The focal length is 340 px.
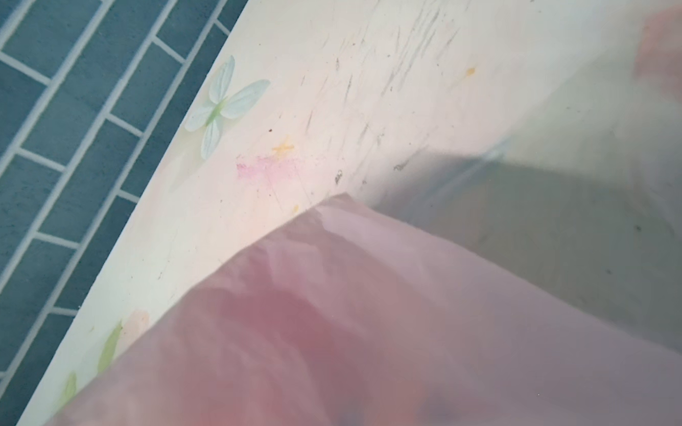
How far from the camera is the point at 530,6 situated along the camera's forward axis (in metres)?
0.167

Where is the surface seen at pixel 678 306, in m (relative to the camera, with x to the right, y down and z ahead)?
(0.105, 0.027, 0.093)

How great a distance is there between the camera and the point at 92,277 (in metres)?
0.415

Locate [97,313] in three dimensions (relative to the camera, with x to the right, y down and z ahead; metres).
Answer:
(-0.208, 0.082, 0.335)

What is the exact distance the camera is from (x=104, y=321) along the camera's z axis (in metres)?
0.321

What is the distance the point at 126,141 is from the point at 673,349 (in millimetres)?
471

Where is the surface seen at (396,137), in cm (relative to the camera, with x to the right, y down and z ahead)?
(3.3, -4.0, 19.2)

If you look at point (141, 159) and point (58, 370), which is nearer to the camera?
point (58, 370)

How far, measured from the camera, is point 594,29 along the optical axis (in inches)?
5.58

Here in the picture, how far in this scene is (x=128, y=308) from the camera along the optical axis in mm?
305

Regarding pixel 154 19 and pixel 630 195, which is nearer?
pixel 630 195

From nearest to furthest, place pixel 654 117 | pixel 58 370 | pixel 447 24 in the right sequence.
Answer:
1. pixel 654 117
2. pixel 447 24
3. pixel 58 370

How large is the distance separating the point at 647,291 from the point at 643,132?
57 mm

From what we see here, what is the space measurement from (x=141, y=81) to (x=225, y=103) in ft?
0.429

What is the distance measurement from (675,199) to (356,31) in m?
0.220

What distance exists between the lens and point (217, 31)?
0.452 metres

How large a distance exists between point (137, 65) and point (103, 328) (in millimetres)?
254

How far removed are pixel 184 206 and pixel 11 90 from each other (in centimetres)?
18.4

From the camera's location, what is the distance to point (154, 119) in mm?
425

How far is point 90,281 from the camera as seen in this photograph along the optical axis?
0.415 m

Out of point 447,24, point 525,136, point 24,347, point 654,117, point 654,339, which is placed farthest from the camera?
point 24,347

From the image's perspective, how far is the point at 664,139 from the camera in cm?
11.0

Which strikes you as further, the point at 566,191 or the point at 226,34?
the point at 226,34
